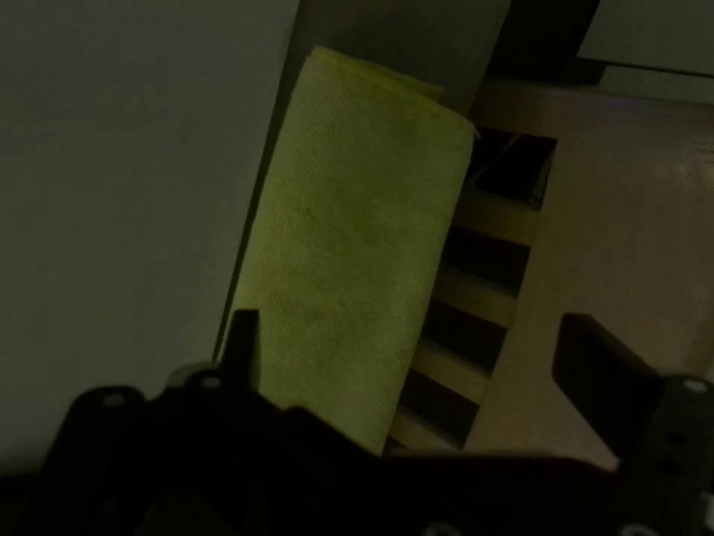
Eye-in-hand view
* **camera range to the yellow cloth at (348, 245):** 10 in
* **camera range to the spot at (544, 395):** 14 in
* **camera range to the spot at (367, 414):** 11 in
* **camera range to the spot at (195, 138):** 8 in
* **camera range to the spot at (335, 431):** 4 in
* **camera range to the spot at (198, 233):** 9 in
